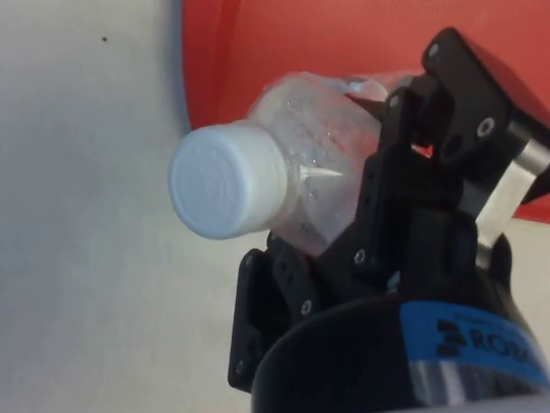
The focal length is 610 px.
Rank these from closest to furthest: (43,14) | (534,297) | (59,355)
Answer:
(43,14) → (59,355) → (534,297)

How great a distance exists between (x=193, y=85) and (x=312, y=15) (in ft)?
0.289

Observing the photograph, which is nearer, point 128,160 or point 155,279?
point 128,160

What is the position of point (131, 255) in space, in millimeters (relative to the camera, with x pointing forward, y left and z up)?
(446, 105, -36)

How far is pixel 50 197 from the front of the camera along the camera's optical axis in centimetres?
41.9

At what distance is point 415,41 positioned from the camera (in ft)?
1.339

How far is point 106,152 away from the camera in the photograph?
0.412m

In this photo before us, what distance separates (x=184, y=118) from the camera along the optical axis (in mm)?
410

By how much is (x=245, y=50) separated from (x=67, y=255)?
0.191 metres

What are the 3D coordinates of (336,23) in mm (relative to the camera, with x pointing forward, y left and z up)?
(396, -40, 117)

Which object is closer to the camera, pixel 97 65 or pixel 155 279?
pixel 97 65

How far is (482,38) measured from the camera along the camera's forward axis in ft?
1.358

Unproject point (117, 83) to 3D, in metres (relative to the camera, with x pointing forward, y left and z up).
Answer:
(0.394, 0.101, 0.079)

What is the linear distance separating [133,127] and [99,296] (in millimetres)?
134

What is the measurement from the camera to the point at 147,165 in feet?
1.378

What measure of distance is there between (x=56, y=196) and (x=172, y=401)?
0.200 meters

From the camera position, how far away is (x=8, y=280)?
440 millimetres

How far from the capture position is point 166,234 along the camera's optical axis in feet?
1.455

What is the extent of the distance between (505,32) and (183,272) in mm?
280

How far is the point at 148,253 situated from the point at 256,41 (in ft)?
0.558

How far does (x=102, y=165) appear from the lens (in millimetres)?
415

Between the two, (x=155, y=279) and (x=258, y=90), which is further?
(x=155, y=279)

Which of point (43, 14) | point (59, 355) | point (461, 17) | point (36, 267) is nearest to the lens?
point (43, 14)
